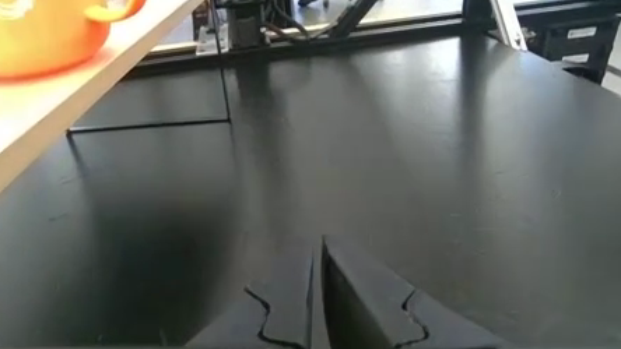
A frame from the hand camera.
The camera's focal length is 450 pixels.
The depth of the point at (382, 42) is 28 in.
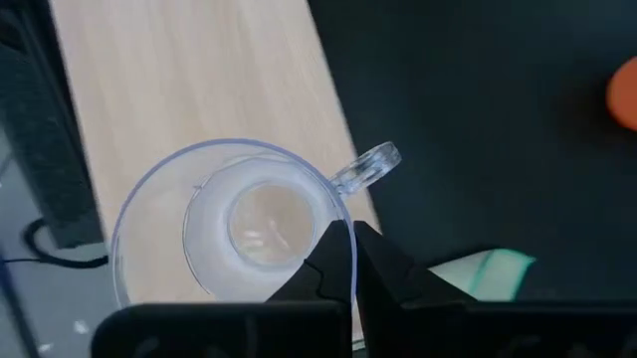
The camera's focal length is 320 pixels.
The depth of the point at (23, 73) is 28 in.
